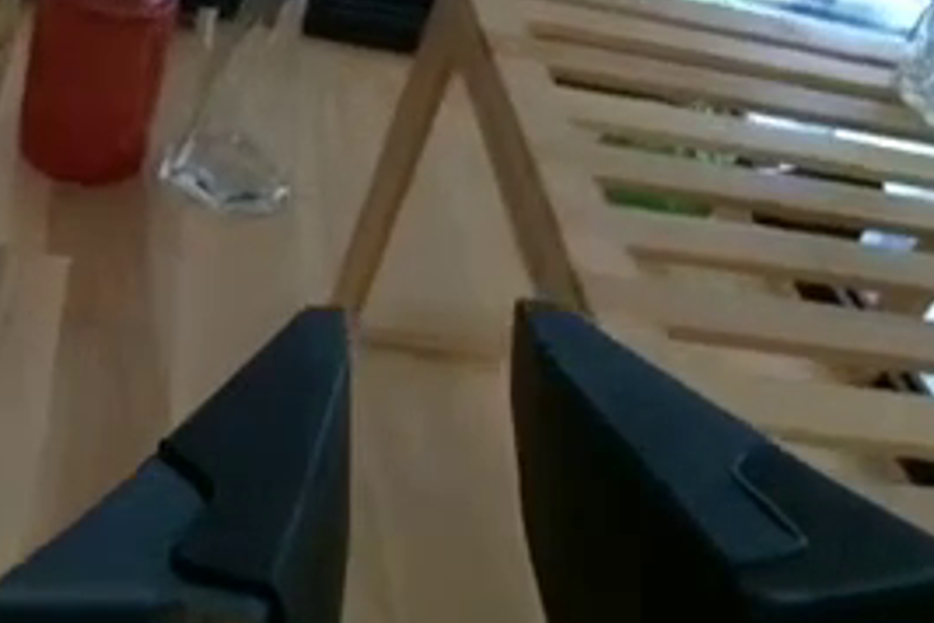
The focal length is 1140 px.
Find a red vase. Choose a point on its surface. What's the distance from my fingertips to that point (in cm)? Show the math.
Where the fingertips would meet: pixel (435, 352), depth ~ 10.9 cm
Red vase: pixel (106, 5), depth ~ 46.4 cm
Forward = object depth - fingertip depth = 46.4 - 10.9 = 35.5 cm
Right of the fingertips ~ -10.0 cm
Down from the fingertips ~ -8.1 cm
Total distance = sqrt(forward**2 + right**2 + down**2) = sqrt(35.5**2 + (-10.0)**2 + (-8.1)**2) = 37.8 cm
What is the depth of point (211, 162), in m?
0.513
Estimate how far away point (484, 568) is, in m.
0.390
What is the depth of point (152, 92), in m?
0.503
